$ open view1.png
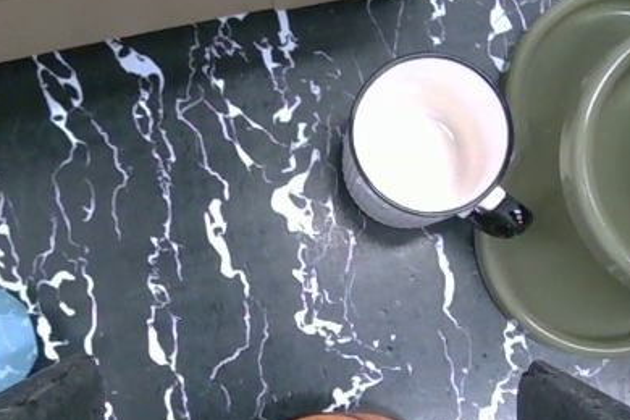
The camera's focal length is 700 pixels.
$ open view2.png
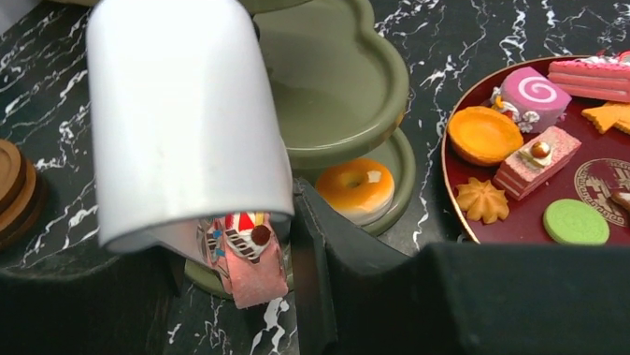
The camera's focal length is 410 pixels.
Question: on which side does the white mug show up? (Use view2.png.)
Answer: left

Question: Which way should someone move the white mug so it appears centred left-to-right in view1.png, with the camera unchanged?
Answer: left

